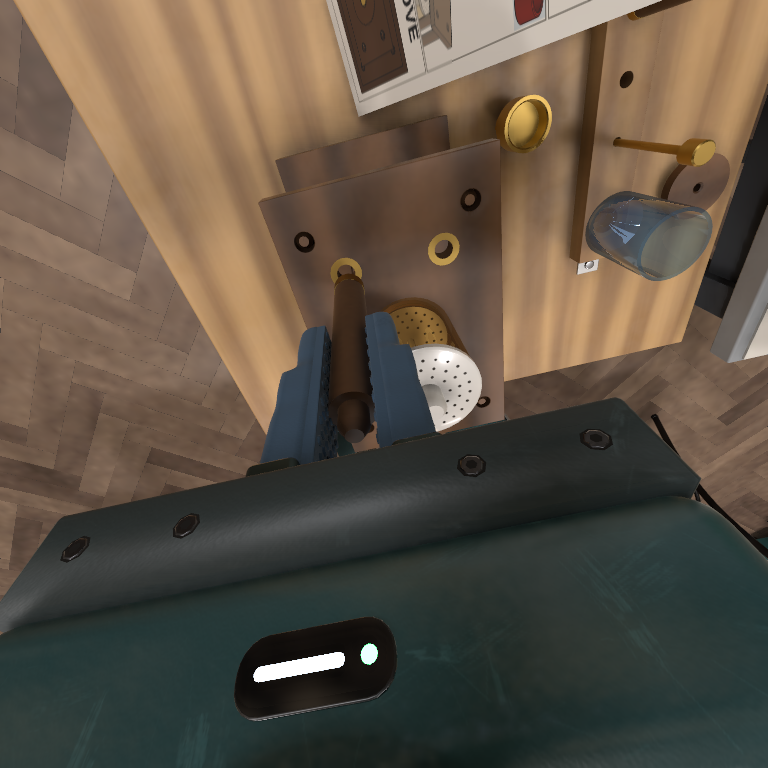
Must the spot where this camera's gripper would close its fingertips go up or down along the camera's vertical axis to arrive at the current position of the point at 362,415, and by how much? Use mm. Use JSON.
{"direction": "down", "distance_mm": 28}

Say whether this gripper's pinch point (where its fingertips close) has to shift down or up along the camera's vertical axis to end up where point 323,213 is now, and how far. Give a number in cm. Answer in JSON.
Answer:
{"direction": "up", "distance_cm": 7.5}

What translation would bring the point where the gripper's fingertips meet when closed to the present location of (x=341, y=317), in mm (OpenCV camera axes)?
(-4, -10, 1)

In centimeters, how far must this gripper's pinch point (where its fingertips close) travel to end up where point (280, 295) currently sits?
28.3

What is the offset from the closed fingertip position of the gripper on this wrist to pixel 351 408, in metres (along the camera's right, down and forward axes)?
(0.004, 0.026, -0.044)

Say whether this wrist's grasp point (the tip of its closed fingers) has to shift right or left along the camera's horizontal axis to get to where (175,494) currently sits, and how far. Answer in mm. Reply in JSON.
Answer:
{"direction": "left", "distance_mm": 26}

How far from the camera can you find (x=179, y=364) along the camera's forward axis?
1.251m

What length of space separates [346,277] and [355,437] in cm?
11.1

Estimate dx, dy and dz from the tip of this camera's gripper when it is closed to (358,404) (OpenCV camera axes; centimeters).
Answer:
(0.6, 2.5, -4.2)

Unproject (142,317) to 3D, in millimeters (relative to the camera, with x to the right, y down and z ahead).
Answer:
(-768, -212, 1140)

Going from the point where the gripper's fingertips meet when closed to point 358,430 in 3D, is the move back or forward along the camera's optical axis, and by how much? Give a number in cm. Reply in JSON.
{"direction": "back", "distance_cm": 4.8}

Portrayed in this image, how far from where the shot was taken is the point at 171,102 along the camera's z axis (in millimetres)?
297

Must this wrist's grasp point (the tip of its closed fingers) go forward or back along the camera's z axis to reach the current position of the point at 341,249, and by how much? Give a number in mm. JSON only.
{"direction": "forward", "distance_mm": 57}

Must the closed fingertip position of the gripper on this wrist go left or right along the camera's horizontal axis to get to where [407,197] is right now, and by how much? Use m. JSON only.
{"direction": "right", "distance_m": 0.027}

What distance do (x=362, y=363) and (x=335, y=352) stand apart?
0.047 ft

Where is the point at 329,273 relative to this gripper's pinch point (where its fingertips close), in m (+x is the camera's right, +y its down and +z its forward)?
(-0.019, -0.048, 0.065)

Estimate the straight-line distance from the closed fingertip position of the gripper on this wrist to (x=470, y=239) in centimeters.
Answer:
11.1

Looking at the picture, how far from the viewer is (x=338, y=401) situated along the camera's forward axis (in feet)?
0.361

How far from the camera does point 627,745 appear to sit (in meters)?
0.032
